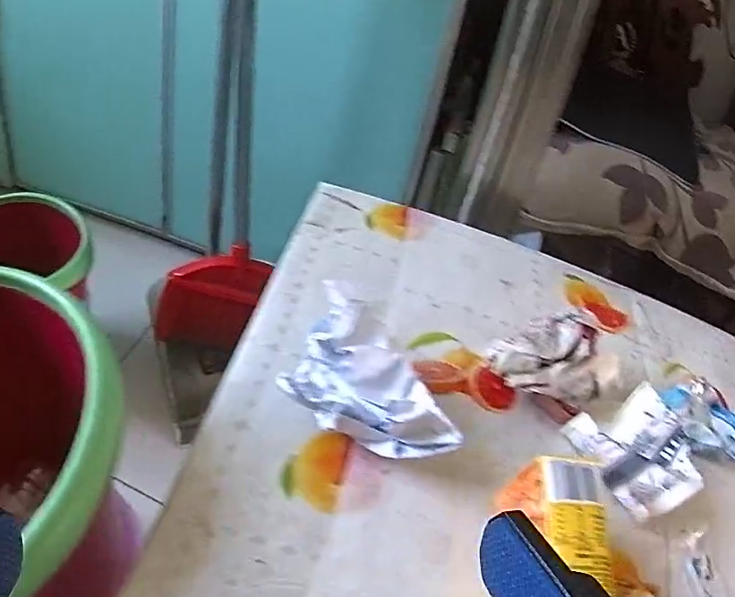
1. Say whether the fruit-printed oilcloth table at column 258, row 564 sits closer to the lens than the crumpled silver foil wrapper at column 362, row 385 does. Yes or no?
Yes
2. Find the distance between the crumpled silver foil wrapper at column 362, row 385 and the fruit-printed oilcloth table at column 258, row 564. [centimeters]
That's roughly 10.9 centimeters.
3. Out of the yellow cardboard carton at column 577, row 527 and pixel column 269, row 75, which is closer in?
It's the yellow cardboard carton at column 577, row 527.
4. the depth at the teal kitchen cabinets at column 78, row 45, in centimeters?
Maybe 80.6 centimeters.
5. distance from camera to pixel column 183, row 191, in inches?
It's roughly 37.5 inches from the lens.
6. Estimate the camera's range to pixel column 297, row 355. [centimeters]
Around 34.4 centimeters.
